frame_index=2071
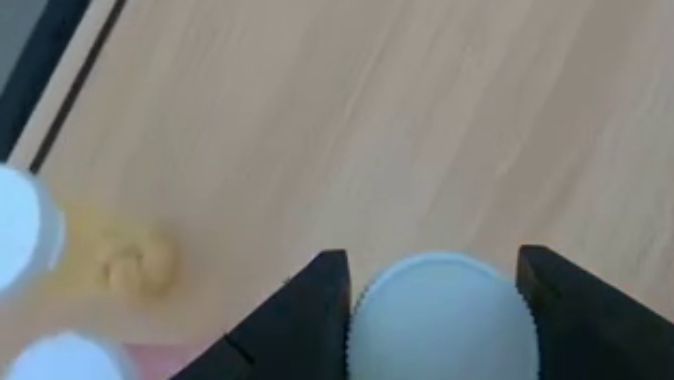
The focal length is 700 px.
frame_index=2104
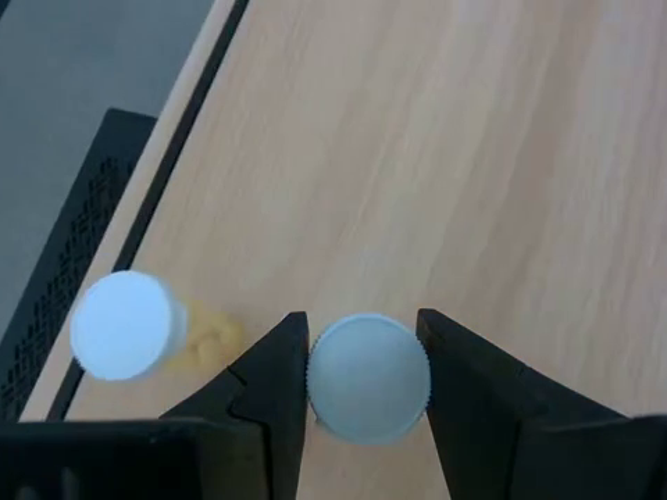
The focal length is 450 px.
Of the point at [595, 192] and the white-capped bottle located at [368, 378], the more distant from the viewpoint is the point at [595, 192].
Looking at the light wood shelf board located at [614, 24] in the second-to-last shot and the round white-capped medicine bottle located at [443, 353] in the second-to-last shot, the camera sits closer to the round white-capped medicine bottle.
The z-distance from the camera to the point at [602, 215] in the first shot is 17 cm.
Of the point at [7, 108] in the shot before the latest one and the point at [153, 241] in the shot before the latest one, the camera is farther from the point at [7, 108] in the shot before the latest one.
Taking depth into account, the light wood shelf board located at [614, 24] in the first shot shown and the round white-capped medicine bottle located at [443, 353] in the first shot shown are 12 cm apart.
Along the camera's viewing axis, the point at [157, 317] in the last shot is 10 cm out.
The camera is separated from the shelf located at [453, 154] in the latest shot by 18 cm.
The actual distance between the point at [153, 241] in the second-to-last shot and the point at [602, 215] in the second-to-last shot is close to 12 cm.
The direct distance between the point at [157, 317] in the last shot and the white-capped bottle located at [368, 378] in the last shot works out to 5 cm.
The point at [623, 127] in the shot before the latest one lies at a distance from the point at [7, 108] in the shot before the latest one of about 57 cm.
